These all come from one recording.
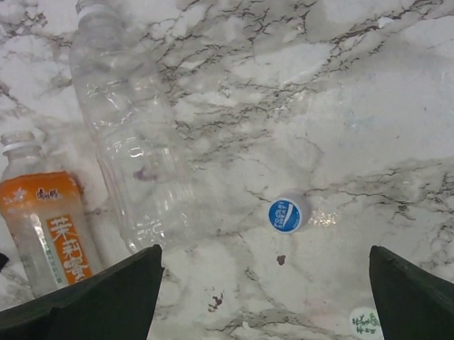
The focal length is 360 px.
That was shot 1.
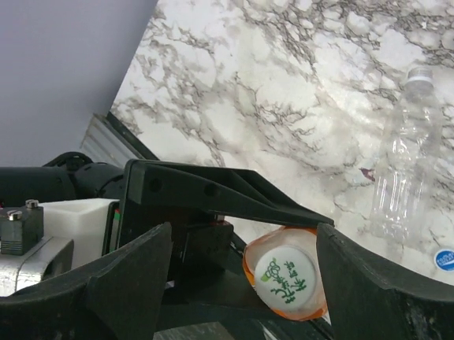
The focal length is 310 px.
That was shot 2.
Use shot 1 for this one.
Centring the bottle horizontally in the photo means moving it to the right.
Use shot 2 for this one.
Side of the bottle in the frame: right.
